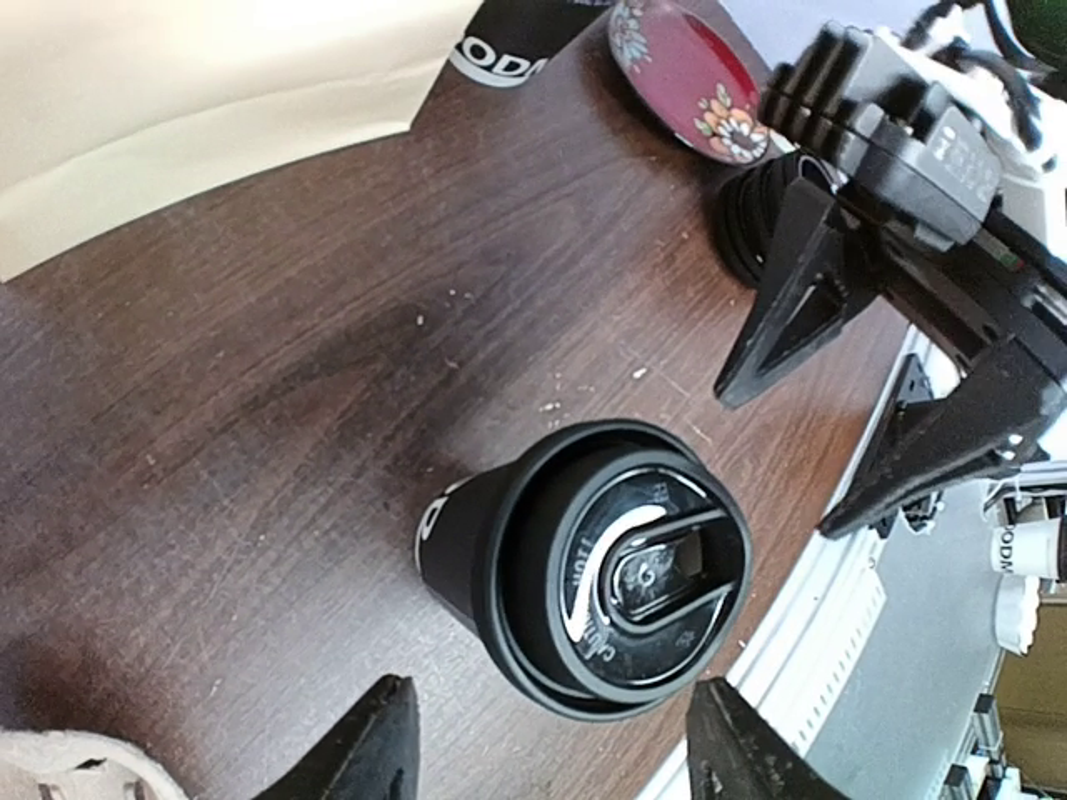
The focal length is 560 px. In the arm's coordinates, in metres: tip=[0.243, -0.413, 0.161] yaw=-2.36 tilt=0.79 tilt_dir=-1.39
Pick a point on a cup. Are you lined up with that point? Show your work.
Cup: at (591, 557)
Spot straight below the gripper: (378, 603)
Error right in the picture ≈ 0.026 m
Error up in the picture ≈ 0.026 m
Picture right, in the arm's axes = (cos(yaw), sin(yaw)) = (cos(-2.36), sin(-2.36)) = (-0.710, -0.704)
Picture up, in the arm's axes = (-sin(yaw), cos(yaw)) = (0.704, -0.710)
Move = error right × picture right + error up × picture up = 0.026 × (-0.710, -0.704) + 0.026 × (0.704, -0.710) = (0.000, -0.037) m
Goal = tip + move = (0.243, -0.413) + (0.000, -0.037) = (0.243, -0.450) m
Length of the move = √(0.000² + (-0.037)²) = 0.037 m
Lined up (within 0.02 m)? 0.037 ≥ 0.02, so no
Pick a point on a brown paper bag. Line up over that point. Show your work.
Brown paper bag: at (142, 104)
Spot straight below the gripper: (378, 603)
Error right in the picture ≈ -0.114 m
Error up in the picture ≈ 0.158 m
Picture right, in the arm's axes = (cos(yaw), sin(yaw)) = (cos(-2.36), sin(-2.36)) = (-0.710, -0.704)
Picture up, in the arm's axes = (-sin(yaw), cos(yaw)) = (0.704, -0.710)
Move = error right × picture right + error up × picture up = -0.114 × (-0.710, -0.704) + 0.158 × (0.704, -0.710) = (0.192, -0.032) m
Goal = tip + move = (0.243, -0.413) + (0.192, -0.032) = (0.435, -0.445) m
Length of the move = √(0.192² + (-0.032)²) = 0.195 m
Lined up to begin with (within 0.02 m)? 0.195 ≥ 0.02, so no
